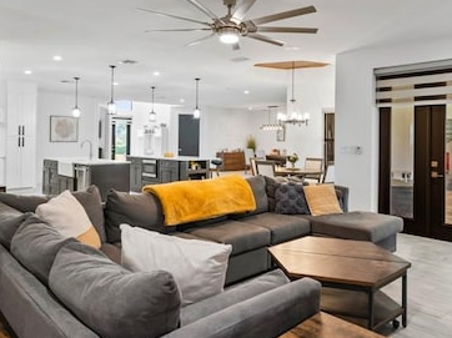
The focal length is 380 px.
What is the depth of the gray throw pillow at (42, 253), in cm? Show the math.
Opposite edges: (14, 233), (55, 258)
Actual size ≈ 22.1 cm
Size in pixels = √((55 - 14)² + (258 - 233)²) = 48 px
Depth = focal length × actual size / size in pixels = 380 × 22.1 / 48 = 175.0 cm
